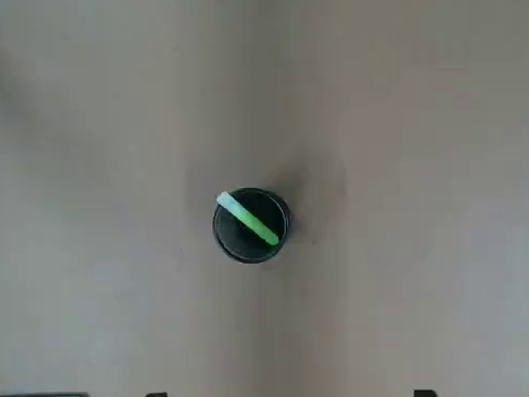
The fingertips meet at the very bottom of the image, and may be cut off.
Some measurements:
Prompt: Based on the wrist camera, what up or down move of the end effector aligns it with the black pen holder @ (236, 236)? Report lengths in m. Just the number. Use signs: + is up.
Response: +0.029

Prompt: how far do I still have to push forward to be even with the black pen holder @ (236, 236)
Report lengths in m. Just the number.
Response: 0.343

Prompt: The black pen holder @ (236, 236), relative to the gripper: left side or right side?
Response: left

